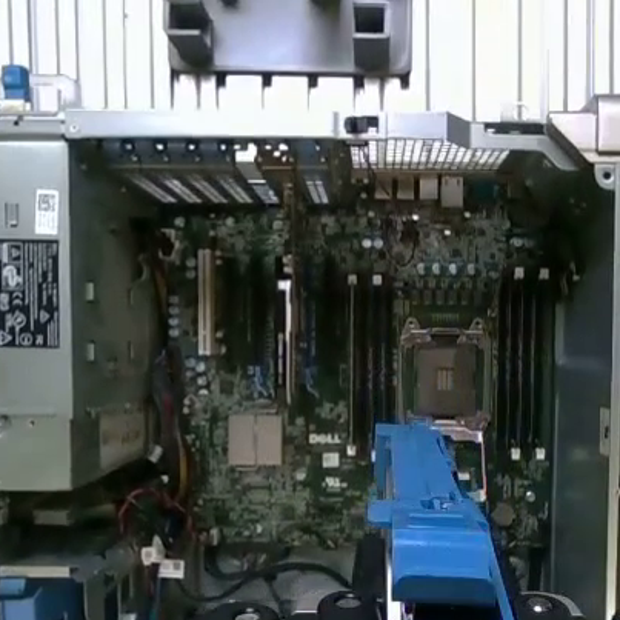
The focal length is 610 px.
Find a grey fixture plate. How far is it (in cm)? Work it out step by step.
Pixel: (283, 40)
Opposite edges: (170, 43), (411, 43)
Size in pixels = 411 - 170 = 241 px
Actual size ~ 19.9 cm
Distance from the camera = focal length * actual size / size in pixels = 610 * 19.9 / 241 = 50.4 cm
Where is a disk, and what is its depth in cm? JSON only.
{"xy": [434, 525], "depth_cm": 13.5}
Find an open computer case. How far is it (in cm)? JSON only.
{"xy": [585, 310], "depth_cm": 45.2}
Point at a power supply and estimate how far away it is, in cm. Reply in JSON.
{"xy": [30, 310], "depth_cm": 36.3}
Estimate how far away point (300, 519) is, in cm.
52.5
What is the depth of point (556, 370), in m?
0.52
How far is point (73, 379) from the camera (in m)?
0.37
